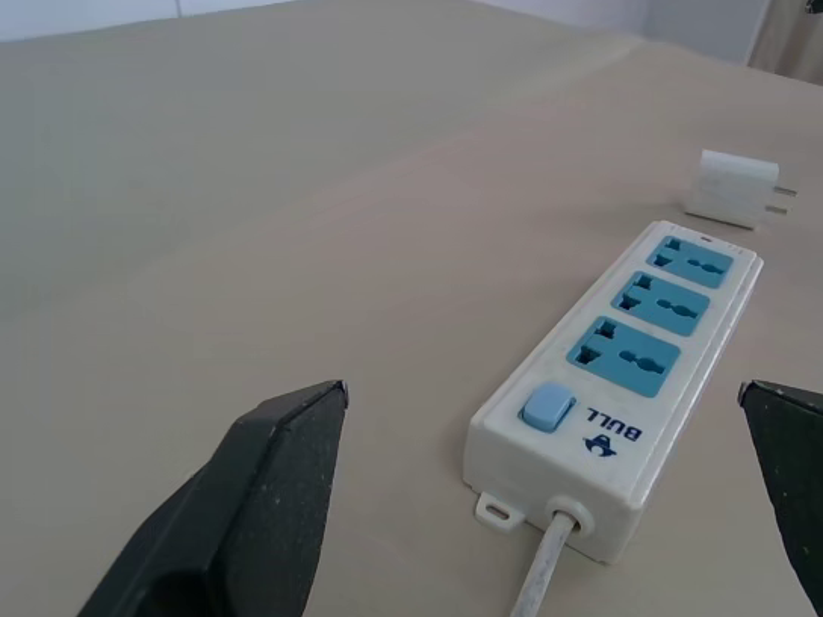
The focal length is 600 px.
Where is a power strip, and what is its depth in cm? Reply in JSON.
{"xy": [572, 439], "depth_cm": 17.2}
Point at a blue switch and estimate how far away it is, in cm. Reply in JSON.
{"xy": [549, 403], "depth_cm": 17.8}
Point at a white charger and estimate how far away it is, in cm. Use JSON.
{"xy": [734, 186], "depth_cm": 35.1}
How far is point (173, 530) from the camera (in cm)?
6.1
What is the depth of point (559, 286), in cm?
28.5
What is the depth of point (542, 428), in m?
0.173
